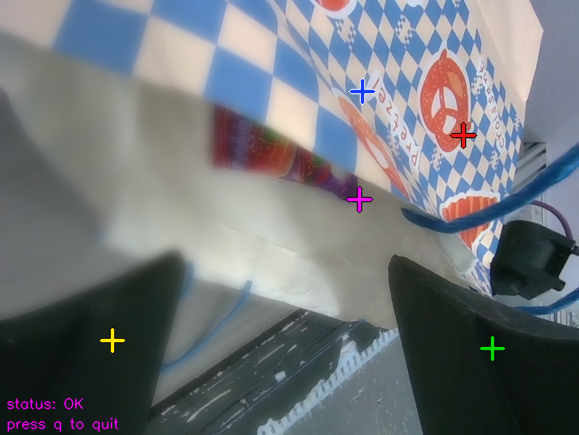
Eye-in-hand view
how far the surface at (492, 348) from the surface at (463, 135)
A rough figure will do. 6 inches.
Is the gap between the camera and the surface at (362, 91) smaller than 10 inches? Yep.
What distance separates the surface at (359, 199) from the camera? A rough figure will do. 16 inches.
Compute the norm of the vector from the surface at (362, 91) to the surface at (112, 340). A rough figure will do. 4 inches.
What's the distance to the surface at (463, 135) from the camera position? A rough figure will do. 8 inches.
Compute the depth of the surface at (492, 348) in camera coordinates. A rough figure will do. 3 inches.
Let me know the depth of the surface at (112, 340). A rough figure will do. 4 inches.
